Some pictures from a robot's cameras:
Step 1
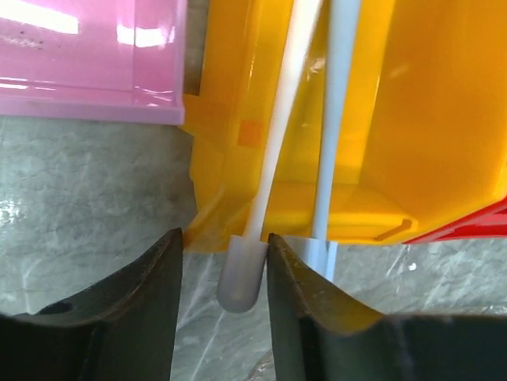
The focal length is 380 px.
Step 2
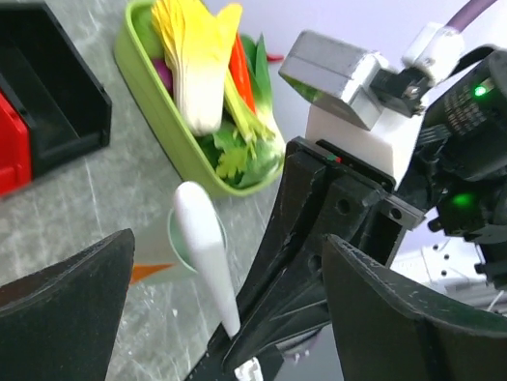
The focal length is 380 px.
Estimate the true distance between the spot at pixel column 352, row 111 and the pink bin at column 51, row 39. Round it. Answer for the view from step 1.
Close to 6 in.

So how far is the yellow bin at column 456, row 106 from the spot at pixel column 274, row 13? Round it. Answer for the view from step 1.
approx 4 in

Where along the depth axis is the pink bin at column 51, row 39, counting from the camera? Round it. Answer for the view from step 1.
Maybe 5 in.

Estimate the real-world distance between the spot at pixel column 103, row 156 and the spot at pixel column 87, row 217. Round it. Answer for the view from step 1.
About 1 in apart.

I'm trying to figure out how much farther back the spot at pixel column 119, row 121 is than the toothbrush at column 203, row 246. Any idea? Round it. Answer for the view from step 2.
Roughly 17 in.

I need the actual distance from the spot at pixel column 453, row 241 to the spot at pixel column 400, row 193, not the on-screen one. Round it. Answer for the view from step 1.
Roughly 4 in in a straight line.

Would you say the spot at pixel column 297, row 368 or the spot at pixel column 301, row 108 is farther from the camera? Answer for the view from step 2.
The spot at pixel column 301, row 108, it's more distant.

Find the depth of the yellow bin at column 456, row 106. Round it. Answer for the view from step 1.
7 in.

